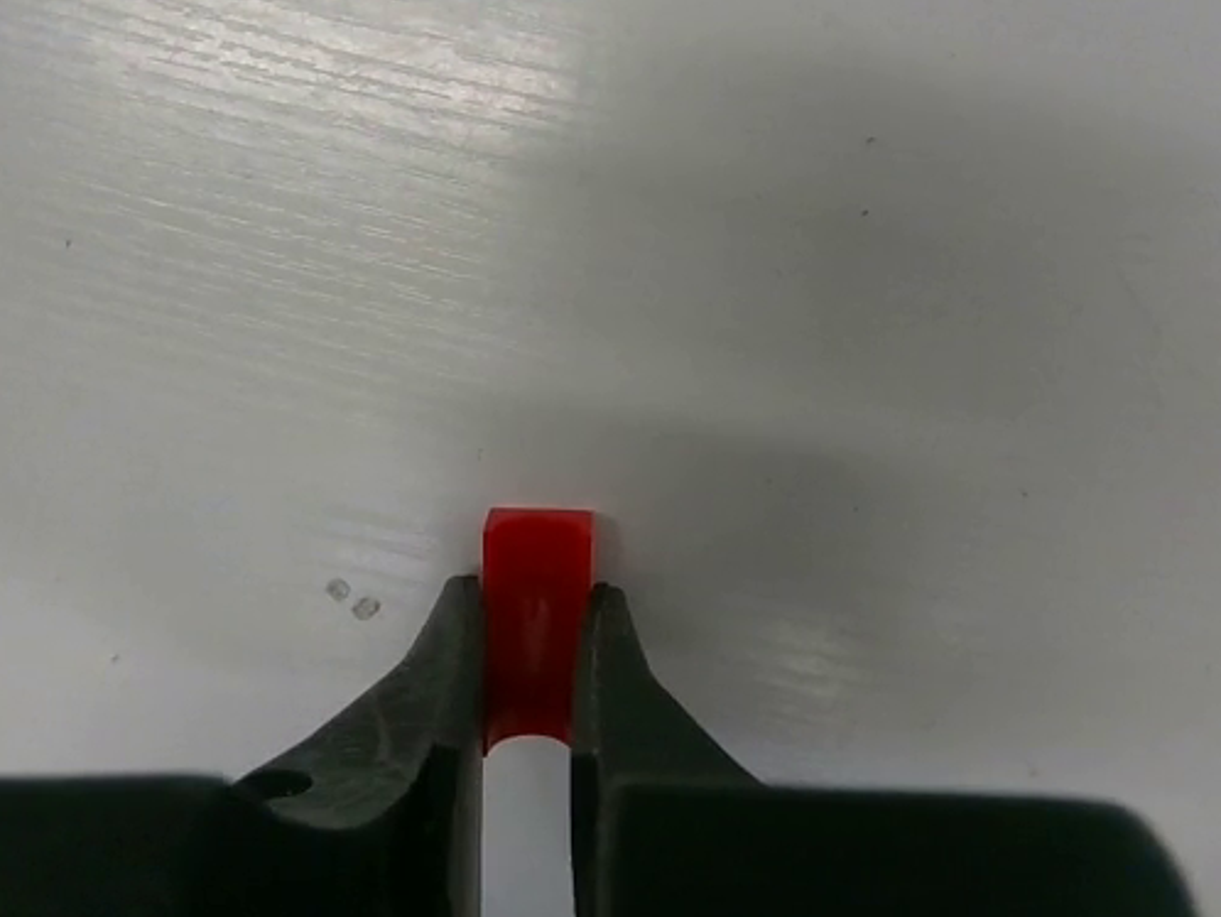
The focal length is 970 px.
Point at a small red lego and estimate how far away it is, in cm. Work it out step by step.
Location: (538, 547)
Edges: (538, 508), (538, 734)
Span in pixels = 734 − 508 = 226 px
Actual span ≈ 3.3 cm
Distance from the camera = focal length × actual span / span in pixels = 970 × 3.3 / 226 = 14.2 cm
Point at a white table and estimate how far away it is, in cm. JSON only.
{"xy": [140, 199], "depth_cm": 13.3}
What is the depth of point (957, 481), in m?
0.142
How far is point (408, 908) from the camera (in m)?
0.070
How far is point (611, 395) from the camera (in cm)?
13.9
